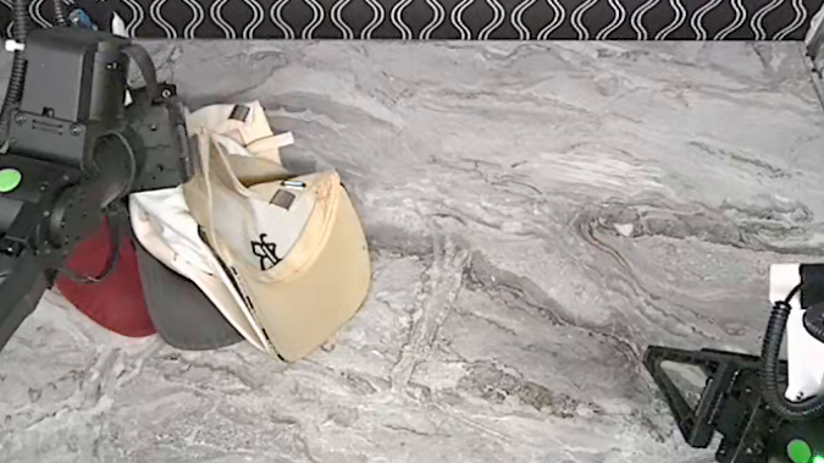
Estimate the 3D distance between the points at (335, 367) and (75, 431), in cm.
26.6
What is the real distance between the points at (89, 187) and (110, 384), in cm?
45.0
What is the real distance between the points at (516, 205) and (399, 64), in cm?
27.0
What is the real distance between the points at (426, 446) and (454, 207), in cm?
28.8
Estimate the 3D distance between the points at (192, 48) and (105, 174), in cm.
65.8
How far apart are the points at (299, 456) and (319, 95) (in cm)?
46.9
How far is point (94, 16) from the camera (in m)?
0.675
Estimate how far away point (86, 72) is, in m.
0.558
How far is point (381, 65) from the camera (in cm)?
122.3
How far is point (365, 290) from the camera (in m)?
0.973
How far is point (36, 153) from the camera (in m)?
0.570
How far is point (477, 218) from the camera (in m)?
1.062
